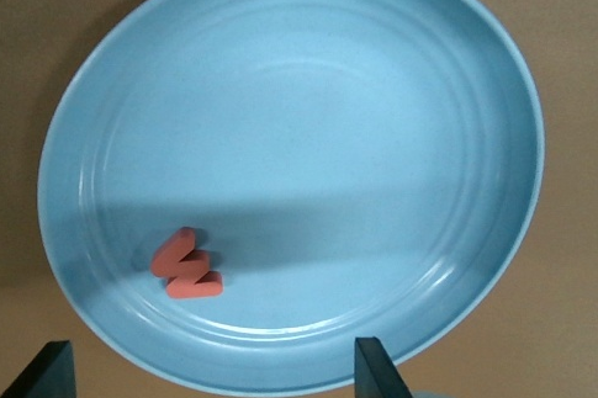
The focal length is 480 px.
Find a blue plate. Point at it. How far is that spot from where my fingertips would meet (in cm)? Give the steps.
Where the fingertips would meet: at (215, 345), depth ≈ 16.4 cm
Blue plate: at (442, 121), depth ≈ 19.5 cm
Forward = object depth − fingertip depth = 19.5 − 16.4 = 3.1 cm
Right of the fingertips ≈ 9.1 cm
Down from the fingertips ≈ -8.1 cm
Total distance = √(forward² + right² + down²) = √(3.1² + 9.1² + (-8.1)²) = 12.6 cm
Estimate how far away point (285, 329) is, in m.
0.234
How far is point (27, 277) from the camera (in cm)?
21.3
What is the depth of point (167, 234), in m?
0.205
